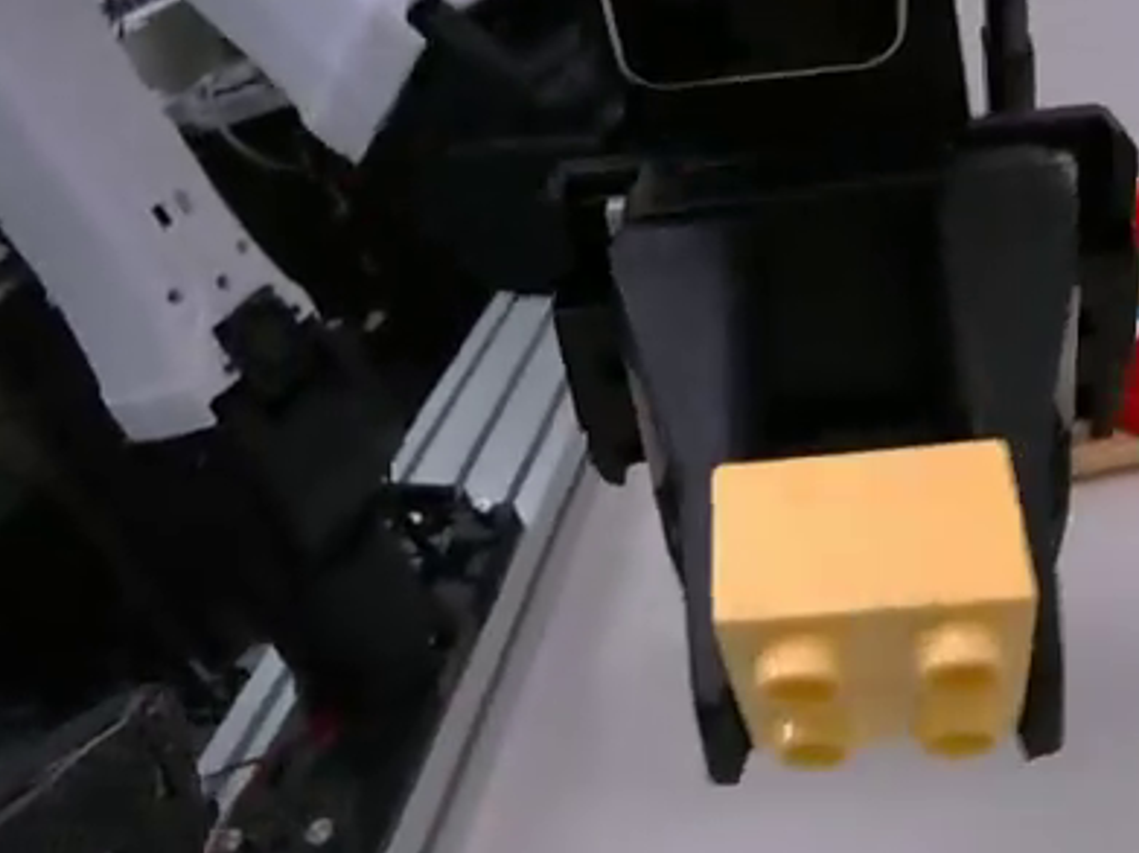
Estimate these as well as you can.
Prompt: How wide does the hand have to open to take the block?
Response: 0.031 m

